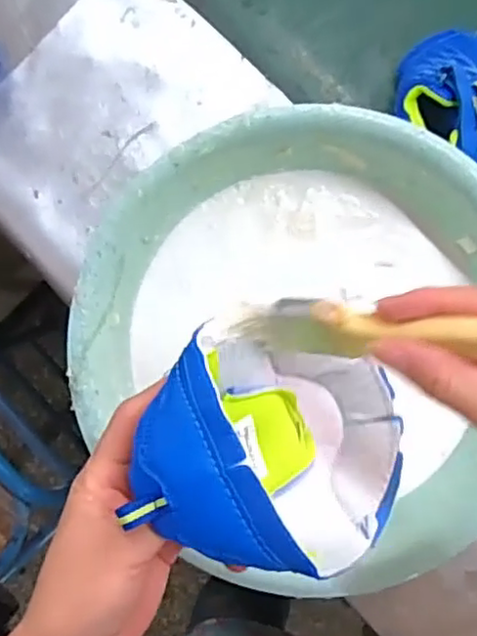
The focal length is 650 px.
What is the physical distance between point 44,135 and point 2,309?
61.3 centimetres

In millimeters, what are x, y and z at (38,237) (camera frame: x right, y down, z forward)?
(-172, -68, 546)

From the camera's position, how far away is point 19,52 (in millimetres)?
548

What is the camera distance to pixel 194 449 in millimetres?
275

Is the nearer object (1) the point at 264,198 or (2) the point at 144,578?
(2) the point at 144,578

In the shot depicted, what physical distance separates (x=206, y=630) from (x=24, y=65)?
0.622 metres

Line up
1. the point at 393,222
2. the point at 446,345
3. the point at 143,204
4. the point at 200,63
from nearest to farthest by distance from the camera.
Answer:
1. the point at 446,345
2. the point at 143,204
3. the point at 393,222
4. the point at 200,63

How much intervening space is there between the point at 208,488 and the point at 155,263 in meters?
0.244

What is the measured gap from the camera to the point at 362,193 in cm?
47.7

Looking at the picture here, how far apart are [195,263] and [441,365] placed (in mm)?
266

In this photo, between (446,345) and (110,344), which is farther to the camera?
(110,344)

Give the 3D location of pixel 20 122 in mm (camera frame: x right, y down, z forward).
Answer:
(-186, -165, 541)

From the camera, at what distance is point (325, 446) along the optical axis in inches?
13.88

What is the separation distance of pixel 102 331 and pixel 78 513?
161 millimetres

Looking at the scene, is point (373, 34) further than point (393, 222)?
Yes

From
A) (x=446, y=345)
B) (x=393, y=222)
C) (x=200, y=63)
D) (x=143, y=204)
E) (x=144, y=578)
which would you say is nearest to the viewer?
(x=446, y=345)

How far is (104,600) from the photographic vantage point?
0.285 meters

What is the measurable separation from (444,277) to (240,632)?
488mm

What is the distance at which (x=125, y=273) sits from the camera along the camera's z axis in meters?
0.452

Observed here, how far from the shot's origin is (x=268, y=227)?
483 millimetres

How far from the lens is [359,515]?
32.8 cm

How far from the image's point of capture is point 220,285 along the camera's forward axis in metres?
0.482

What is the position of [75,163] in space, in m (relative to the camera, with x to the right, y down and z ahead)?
(-0.138, -0.130, 0.539)
